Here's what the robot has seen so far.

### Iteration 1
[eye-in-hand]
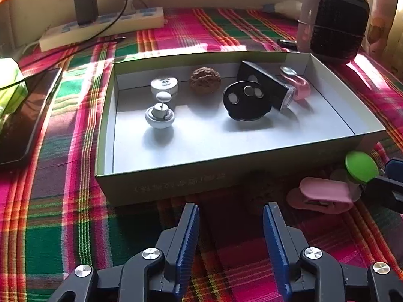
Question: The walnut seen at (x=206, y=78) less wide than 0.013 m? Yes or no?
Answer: no


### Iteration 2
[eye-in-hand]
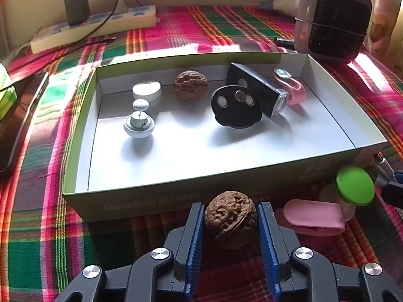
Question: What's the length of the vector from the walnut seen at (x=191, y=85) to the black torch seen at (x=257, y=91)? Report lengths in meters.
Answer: ~0.063 m

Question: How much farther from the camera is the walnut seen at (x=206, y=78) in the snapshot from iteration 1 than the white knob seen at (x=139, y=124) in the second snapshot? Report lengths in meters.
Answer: 0.048 m

